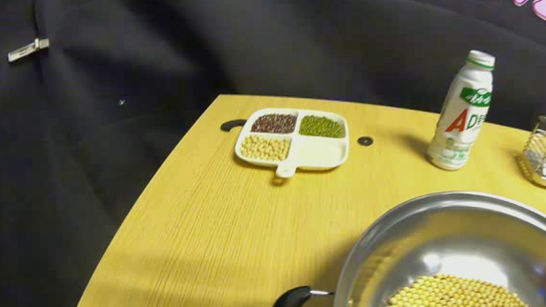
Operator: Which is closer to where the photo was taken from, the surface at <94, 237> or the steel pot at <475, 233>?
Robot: The steel pot at <475, 233>.
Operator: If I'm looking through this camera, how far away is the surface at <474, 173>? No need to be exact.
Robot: About 39 cm.
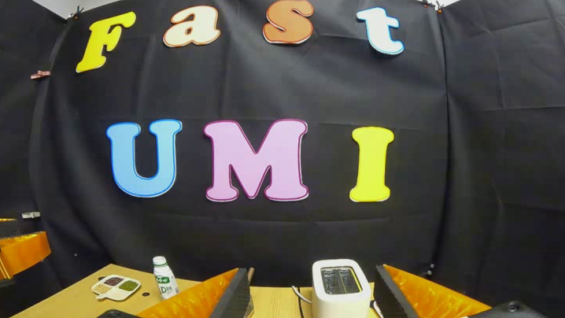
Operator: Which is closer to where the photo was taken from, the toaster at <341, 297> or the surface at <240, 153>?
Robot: The toaster at <341, 297>.
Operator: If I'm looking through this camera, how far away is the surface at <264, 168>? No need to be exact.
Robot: About 92 cm.
